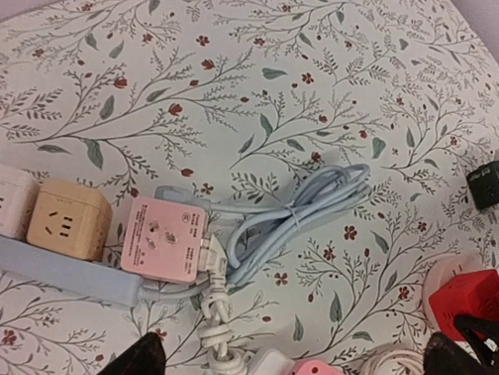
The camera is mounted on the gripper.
1. In this photo, is the red plug located at <473, 295> on the right or the left side of the gripper?
Right.
2. Going by the photo, to move the white plug located at <10, 190> to where the red plug located at <473, 295> is, would you go right or left?
Right.
3. For the red plug located at <473, 295> to reach the white plug located at <10, 190>, which vertical direction in the image does it need to move?
Up.
4. In the direction the gripper is pointing, would moving 7 cm take the fingertips beyond the white plug located at <10, 190>?
Nope.
